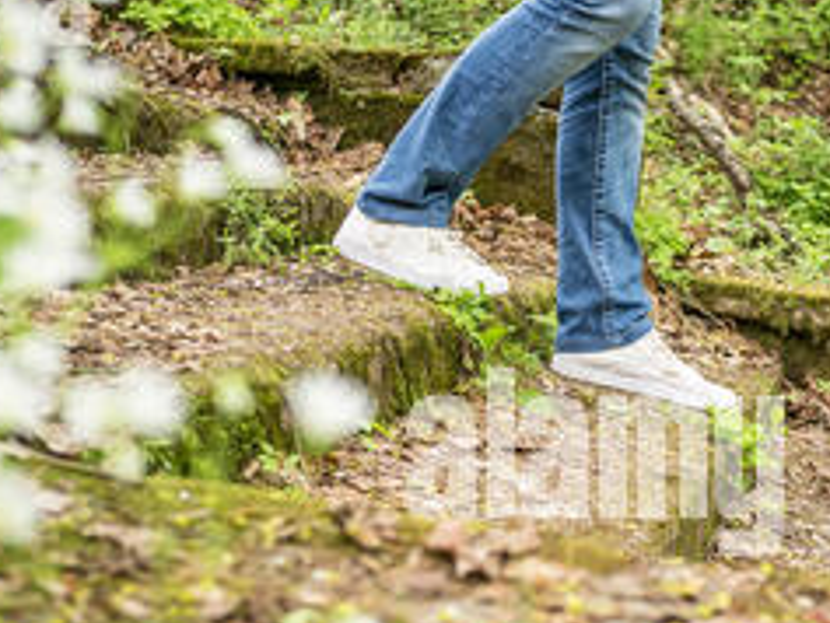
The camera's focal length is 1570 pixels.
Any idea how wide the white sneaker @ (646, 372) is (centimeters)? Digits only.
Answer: 8
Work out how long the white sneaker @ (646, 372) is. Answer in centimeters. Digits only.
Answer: 24
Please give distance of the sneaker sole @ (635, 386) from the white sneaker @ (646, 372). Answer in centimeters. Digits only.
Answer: 2
